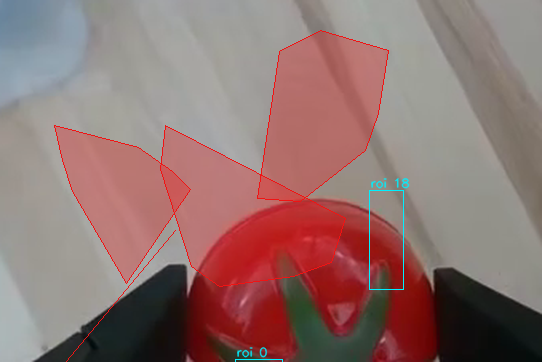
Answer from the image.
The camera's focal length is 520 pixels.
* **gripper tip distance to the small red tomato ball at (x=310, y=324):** 0.7 inches
